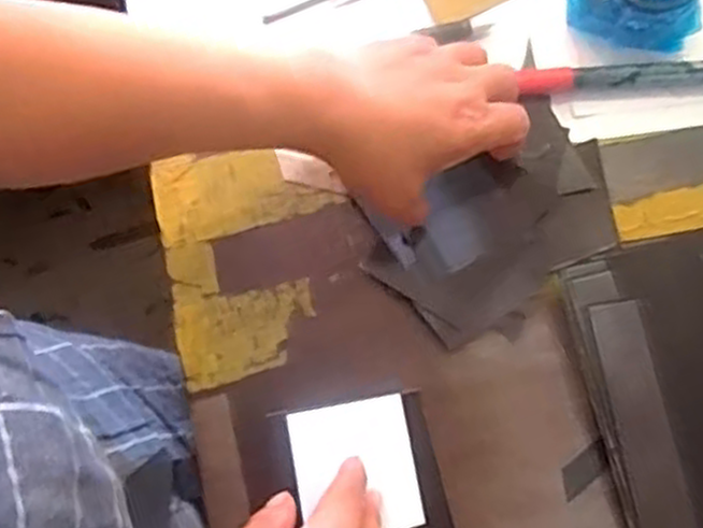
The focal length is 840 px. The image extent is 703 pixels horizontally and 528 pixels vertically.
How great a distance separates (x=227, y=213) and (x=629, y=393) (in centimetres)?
25.6

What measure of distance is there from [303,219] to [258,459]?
5.57 inches

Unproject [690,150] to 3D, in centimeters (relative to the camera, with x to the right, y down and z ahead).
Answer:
(21.1, -7.1, 51.7)

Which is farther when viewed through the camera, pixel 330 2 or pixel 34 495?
pixel 330 2

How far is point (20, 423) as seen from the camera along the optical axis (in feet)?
0.791

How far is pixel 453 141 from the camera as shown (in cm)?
42.7

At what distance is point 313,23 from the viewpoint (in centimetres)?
54.1

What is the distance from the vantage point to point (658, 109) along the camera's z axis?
520 millimetres

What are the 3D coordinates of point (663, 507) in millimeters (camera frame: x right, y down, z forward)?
(170, 132, 464)

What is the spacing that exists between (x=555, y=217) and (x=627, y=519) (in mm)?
174

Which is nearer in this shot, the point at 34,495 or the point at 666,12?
the point at 34,495

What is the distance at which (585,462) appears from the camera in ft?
1.570

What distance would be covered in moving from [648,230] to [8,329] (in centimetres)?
37.5

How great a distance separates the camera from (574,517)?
0.472 meters

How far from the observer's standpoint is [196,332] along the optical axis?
0.493 m

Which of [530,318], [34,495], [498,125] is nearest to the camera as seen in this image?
[34,495]

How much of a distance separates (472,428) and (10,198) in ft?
3.314

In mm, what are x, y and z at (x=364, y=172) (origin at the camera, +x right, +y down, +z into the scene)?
(7, -47, 423)

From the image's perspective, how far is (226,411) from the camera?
48.6cm

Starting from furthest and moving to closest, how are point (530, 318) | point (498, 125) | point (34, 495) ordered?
point (530, 318), point (498, 125), point (34, 495)

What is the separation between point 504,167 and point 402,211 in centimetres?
9.1

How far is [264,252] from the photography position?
0.502m
